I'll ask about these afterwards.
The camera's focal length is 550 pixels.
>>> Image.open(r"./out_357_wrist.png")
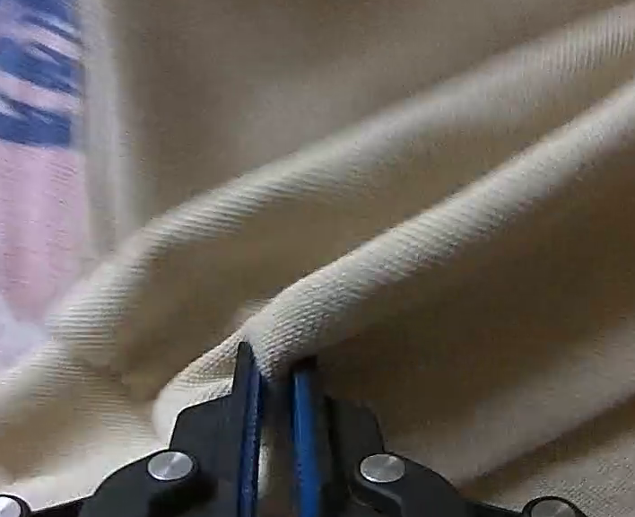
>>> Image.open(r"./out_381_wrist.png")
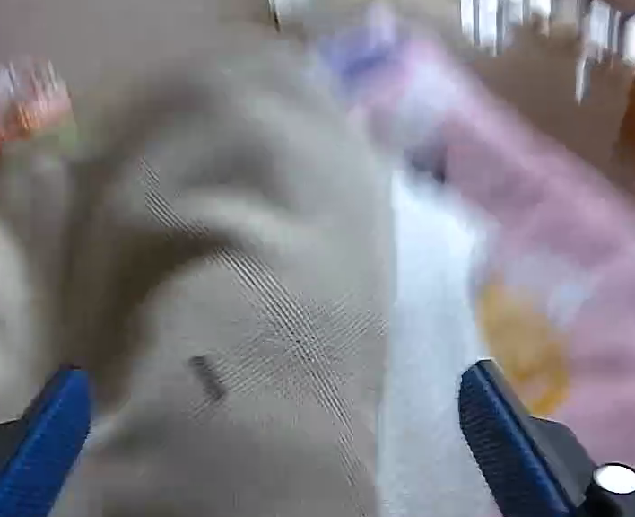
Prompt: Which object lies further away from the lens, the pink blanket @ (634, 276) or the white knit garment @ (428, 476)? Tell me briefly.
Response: The pink blanket, by depth.

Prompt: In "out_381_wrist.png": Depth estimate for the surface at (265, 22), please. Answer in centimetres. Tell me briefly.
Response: 142.8 cm or so.

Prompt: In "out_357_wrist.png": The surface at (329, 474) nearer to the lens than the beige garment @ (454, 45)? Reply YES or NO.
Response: YES

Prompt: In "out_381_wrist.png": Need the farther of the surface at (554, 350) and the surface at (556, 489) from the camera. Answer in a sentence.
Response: My answer is the surface at (554, 350).

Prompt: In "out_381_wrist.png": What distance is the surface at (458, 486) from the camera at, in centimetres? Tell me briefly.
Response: Around 21.7 cm.

